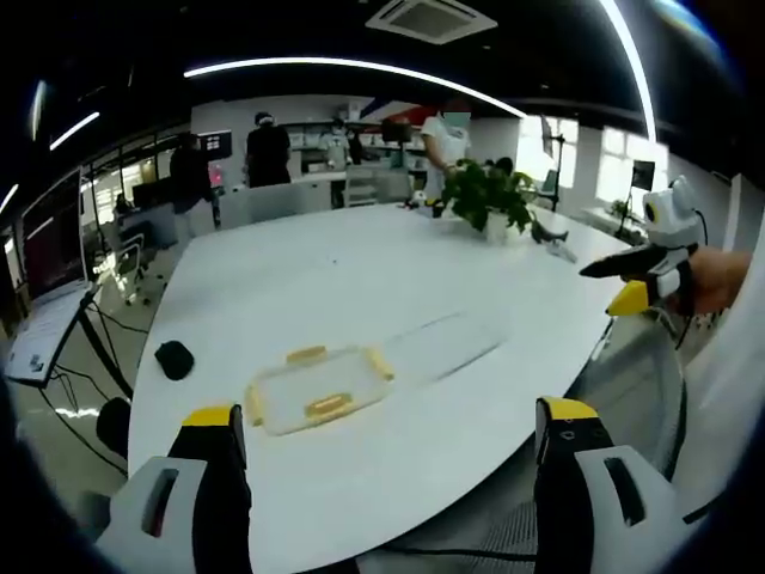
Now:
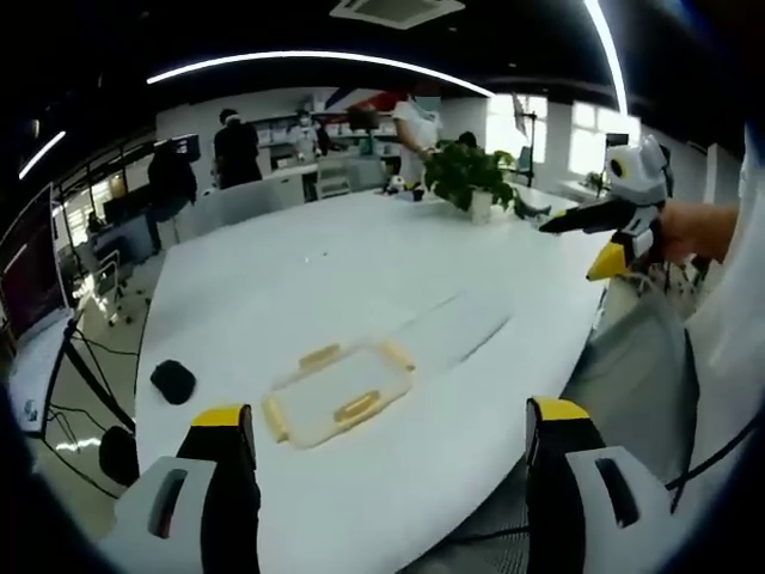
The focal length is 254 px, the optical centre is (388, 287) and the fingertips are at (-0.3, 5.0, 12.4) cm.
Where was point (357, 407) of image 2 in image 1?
[327, 405]
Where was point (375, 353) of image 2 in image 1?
[359, 359]
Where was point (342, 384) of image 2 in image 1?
[320, 384]
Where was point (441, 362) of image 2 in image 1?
[422, 376]
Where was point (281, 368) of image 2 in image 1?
[270, 360]
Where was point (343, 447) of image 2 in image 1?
[313, 440]
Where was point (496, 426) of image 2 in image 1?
[472, 442]
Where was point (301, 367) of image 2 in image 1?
[287, 362]
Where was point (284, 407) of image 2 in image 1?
[264, 396]
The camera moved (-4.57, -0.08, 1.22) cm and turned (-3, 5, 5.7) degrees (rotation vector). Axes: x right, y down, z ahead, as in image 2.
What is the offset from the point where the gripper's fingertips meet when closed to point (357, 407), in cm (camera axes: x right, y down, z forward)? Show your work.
Match in image 1: (327, 405)
Lens distortion: small
With the camera's turn undone = (327, 405) rotated by (3, -5, -5.7) degrees = (316, 398)
Parallax in x = 316 − 357 = -41 px
Pixels from centre = 316 − 388 = -72 px
Depth = (focal length × move right − pixels from centre × move ahead) / parallax = (254 × (-4.57) − (-72) × 1.22) / (-41) = (-1160.78 − (-87.84)) / (-41) = -1072.94 / (-41) = 26.2 cm
Right of the camera ≈ -3.5 cm
Down from the camera ≈ 13.4 cm
Offset = (right, down, depth) − fingertips = (-3.5, 13.4, 26.2) − (-0.3, 5.0, 12.4) = (-3.2, 8.4, 13.8) cm
Would the fingertips close on that exact spot? no
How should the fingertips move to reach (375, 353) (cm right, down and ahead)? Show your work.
Match in image 1: (359, 359)
Lens distortion: small
With the camera's turn undone = (359, 359) rotated by (3, -5, -5.7) degrees = (344, 349)
Parallax in x = 344 − 375 = -31 px
Pixels from centre = 344 − 388 = -44 px
Depth = (focal length × move right − pixels from centre × move ahead) / parallax = (254 × (-4.57) − (-44) × 1.22) / (-31) = (-1160.78 − (-53.68)) / (-31) = -1107.1 / (-31) = 35.7 cm
Right of the camera = (x − centre x) × depth / focal length = (375 − 388) × 35.7 / 254 = -1.8 cm
Down from the camera = (y − centre y) × depth / focal length = (353 − 287) × 35.7 / 254 = 9.3 cm
Offset = (right, down, depth) − fingertips = (-1.8, 9.3, 35.7) − (-0.3, 5.0, 12.4) = (-1.5, 4.3, 23.3) cm
Would the fingertips close on that exact spot? no
